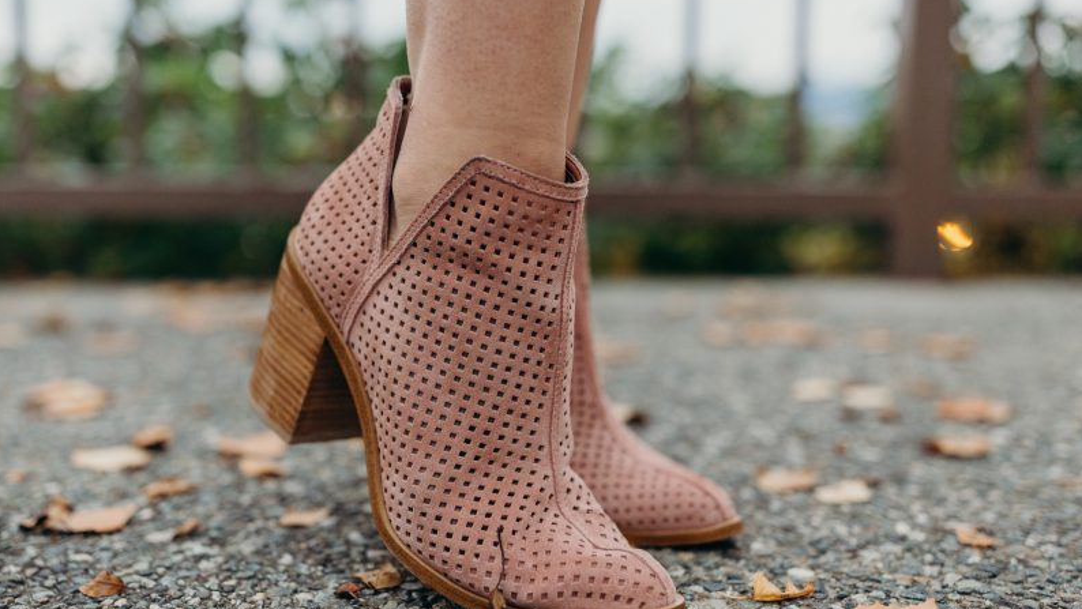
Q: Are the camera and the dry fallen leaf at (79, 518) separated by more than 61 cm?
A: Yes
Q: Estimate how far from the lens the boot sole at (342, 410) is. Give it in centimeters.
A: 73.3 cm
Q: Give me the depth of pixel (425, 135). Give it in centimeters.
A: 68.0 cm
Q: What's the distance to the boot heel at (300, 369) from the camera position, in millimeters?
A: 726 mm
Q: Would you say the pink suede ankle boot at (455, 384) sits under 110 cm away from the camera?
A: Yes
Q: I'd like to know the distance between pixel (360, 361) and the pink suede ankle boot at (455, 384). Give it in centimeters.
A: 5.3 cm
